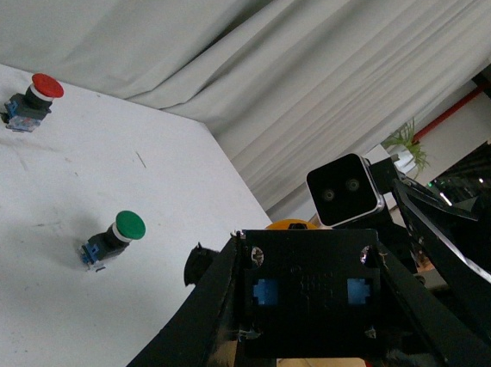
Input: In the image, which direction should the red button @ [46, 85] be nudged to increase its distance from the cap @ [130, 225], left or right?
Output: left
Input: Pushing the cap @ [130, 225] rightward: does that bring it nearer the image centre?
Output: yes
